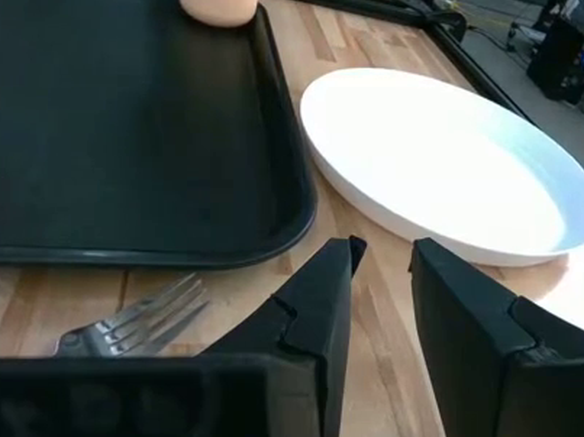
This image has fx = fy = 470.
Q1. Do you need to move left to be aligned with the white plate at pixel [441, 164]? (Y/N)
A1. N

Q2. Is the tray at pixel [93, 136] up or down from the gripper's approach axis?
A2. down

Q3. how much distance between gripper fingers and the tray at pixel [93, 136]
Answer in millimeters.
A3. 289

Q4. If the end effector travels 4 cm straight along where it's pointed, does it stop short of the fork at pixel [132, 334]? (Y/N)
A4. Y

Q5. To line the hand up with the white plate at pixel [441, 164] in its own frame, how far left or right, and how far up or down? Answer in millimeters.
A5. right 73, then down 76

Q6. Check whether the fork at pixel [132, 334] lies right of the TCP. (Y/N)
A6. N

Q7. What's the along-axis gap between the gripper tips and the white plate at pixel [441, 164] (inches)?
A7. 12.3

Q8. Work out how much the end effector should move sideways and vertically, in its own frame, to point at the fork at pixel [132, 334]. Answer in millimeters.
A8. left 108, then down 82

